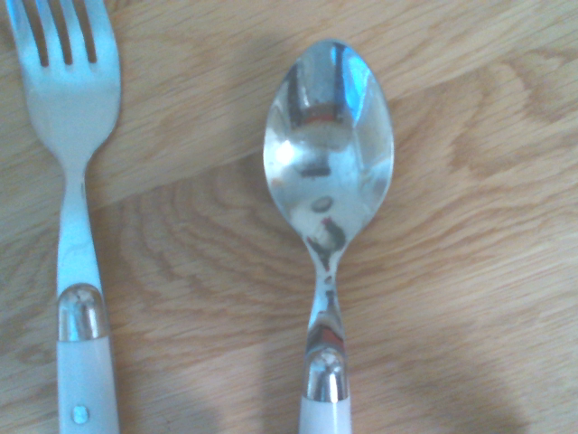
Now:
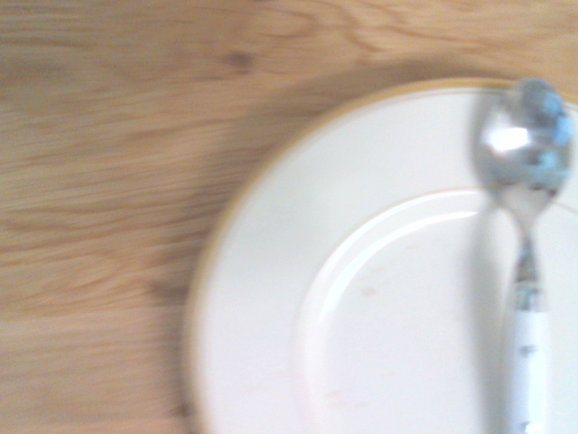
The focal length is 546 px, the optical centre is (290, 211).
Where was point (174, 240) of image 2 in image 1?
out of view
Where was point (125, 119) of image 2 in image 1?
out of view
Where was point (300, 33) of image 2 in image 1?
out of view
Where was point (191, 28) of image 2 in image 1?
out of view
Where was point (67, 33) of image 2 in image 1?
out of view
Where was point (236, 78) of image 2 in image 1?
out of view
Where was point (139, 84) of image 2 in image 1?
out of view
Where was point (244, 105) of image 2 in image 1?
out of view
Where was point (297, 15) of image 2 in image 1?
out of view
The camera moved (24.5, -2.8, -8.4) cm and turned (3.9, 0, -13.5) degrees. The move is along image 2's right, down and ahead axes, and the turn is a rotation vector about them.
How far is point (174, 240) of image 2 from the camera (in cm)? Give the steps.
In image 1: out of view, so can't triangulate
Depth by eye ≈ 20.7 cm
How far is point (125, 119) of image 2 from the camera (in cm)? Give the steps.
In image 1: out of view, so can't triangulate
Depth by eye ≈ 20.7 cm
